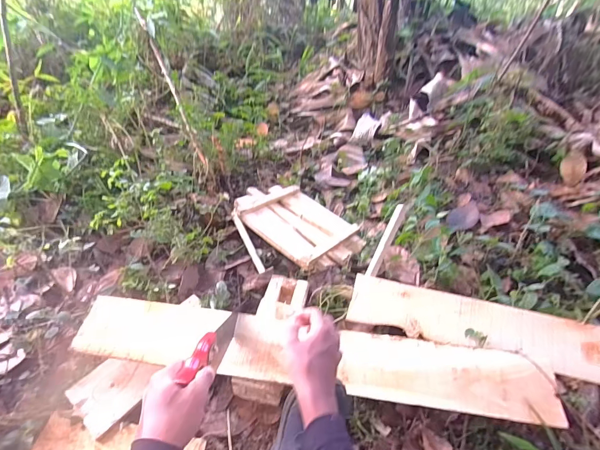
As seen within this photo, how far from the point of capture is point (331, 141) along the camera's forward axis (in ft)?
4.67

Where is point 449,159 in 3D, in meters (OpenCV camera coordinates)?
(0.522, -0.230, 1.240)

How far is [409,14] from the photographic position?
5.708 ft

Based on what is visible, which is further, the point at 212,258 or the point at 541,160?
the point at 541,160

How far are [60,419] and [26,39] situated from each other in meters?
1.84

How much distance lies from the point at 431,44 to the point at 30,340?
1860 mm

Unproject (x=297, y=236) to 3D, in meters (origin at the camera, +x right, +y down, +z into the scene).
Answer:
(-0.008, 0.031, 0.961)

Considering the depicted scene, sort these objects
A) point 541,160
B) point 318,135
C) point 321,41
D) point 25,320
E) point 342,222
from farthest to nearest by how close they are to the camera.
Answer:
point 321,41, point 318,135, point 541,160, point 342,222, point 25,320

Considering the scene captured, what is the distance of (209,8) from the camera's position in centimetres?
217.1

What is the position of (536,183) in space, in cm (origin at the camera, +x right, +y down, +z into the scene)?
(76.7, -13.6, 114.9)

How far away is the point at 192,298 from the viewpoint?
83.3cm

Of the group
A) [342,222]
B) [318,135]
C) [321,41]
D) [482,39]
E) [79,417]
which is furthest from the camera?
[321,41]

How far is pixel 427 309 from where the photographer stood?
77.0 centimetres

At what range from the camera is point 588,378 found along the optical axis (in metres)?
0.68

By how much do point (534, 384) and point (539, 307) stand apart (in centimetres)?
19.6

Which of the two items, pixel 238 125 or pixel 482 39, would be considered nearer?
pixel 238 125

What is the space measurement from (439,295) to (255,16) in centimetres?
205.4

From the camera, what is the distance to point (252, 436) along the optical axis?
650mm

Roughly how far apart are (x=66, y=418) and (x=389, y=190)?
0.97 metres

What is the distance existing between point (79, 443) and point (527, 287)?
935mm

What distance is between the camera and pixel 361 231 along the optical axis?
102.9cm

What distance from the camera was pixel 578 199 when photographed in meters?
1.03
